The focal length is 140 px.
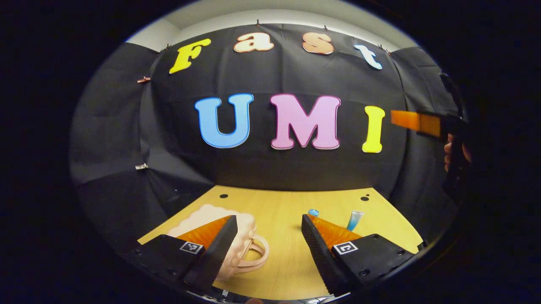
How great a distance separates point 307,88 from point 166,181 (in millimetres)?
1096

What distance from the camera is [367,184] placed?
29.54 inches

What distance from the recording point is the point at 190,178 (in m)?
0.832

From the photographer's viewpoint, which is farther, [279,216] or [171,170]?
[171,170]

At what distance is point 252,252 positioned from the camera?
0.332 meters

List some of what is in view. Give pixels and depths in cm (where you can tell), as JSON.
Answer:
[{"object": "small pale pink suitcase", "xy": [243, 242]}, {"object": "capped bottle", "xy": [313, 212]}, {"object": "wooden table", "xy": [279, 261]}, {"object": "tube", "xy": [355, 219], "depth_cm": 37.1}]

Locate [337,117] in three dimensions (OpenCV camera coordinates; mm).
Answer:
(361, -229, 634)

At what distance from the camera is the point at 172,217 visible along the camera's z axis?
0.478 meters

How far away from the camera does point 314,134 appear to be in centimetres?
67.9

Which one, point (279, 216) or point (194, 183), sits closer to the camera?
point (279, 216)

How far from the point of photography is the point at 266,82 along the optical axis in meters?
0.613

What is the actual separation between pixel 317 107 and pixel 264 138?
33.5cm

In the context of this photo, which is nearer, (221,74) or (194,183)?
(221,74)

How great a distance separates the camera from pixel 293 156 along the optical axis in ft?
2.392

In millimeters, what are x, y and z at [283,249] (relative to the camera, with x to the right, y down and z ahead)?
(47, 383, 368)

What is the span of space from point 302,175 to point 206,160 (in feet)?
1.971

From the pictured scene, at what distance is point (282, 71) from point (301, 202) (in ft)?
2.652

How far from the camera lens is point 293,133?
2.251 ft
